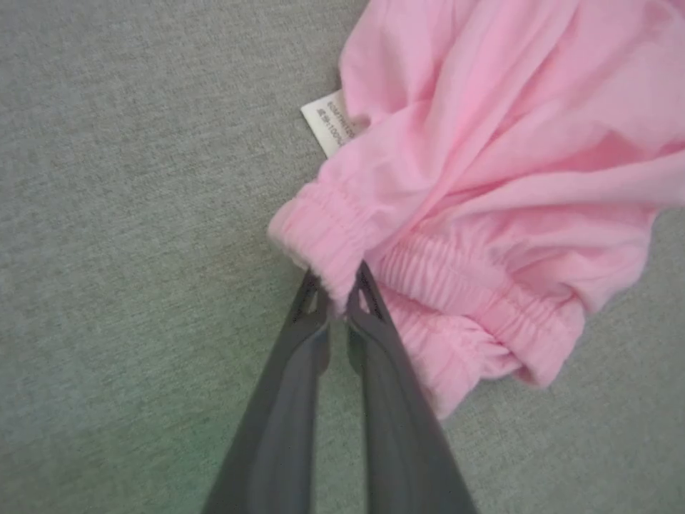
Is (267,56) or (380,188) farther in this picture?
(267,56)

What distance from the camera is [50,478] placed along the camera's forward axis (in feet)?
0.313

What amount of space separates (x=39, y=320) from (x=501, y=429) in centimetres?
15.9

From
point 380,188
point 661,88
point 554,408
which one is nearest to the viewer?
point 380,188

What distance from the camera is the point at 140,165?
0.360 feet

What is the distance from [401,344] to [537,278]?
0.057 meters

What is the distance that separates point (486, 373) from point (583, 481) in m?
0.084

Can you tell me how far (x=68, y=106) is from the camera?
108 millimetres

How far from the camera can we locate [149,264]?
0.351 ft

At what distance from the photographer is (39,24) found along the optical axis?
109 mm

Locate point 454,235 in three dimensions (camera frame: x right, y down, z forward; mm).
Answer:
(32, -6, 102)

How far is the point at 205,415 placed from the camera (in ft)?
0.350

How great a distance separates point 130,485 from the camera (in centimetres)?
10.0

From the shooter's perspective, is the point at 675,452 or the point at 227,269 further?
the point at 675,452

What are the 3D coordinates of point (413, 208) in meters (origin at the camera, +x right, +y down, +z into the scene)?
(0.020, -0.014, 0.098)

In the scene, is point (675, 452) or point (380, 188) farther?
point (675, 452)

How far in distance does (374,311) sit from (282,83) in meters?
0.091

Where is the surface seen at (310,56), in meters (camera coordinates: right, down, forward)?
(-0.012, -0.077, 0.129)

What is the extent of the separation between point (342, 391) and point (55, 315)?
9.2 cm

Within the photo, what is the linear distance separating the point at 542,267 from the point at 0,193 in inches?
6.66

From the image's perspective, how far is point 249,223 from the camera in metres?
0.115

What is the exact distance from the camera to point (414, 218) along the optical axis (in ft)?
0.339

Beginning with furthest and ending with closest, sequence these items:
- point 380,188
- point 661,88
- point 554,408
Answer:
point 554,408 > point 661,88 > point 380,188
